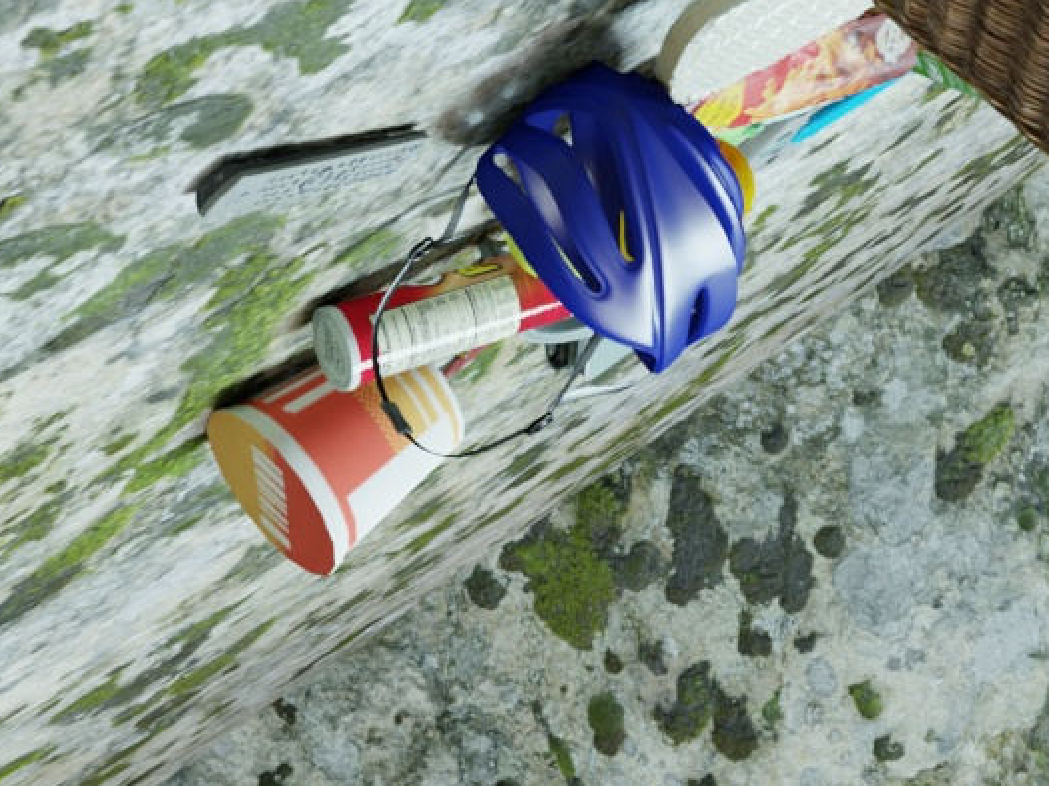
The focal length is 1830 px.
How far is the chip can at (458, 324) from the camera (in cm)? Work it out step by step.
Opposite edges: (315, 355), (548, 289)
Actual size across the line of sight ~ 14.9 cm
Size in pixels = sqrt((548 - 315)**2 + (355 - 289)**2) = 242 px
Distance from the camera = focal length * actual size / size in pixels = 1830 * 14.9 / 242 = 112.7 cm
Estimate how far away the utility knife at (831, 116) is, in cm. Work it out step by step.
Opposite edges: (754, 152), (898, 79)
Actual size across the line of sight ~ 11.8 cm
Size in pixels = sqrt((898 - 754)**2 + (152 - 79)**2) = 161 px
Distance from the camera = focal length * actual size / size in pixels = 1830 * 11.8 / 161 = 134.1 cm
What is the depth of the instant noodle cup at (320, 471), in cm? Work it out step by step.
Opposite edges: (268, 540), (441, 372)
Actual size across the line of sight ~ 15.6 cm
Size in pixels = sqrt((441 - 268)**2 + (540 - 372)**2) = 241 px
Distance from the camera = focal length * actual size / size in pixels = 1830 * 15.6 / 241 = 118.5 cm
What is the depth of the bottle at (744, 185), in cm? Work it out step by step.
Opposite edges: (622, 243), (740, 148)
Actual size across the line of sight ~ 9.7 cm
Size in pixels = sqrt((740 - 622)**2 + (243 - 148)**2) = 151 px
Distance from the camera = focal length * actual size / size in pixels = 1830 * 9.7 / 151 = 117.6 cm
